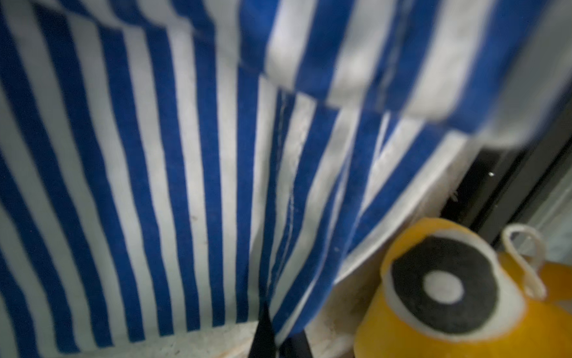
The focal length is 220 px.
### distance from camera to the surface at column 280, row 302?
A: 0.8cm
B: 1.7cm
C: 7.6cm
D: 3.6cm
C

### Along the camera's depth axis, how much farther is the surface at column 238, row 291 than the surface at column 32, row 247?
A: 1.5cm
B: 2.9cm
B

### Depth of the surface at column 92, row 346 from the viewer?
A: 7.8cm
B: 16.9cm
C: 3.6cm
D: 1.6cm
A

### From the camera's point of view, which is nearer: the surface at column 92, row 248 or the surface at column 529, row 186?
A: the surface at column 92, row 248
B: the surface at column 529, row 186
A

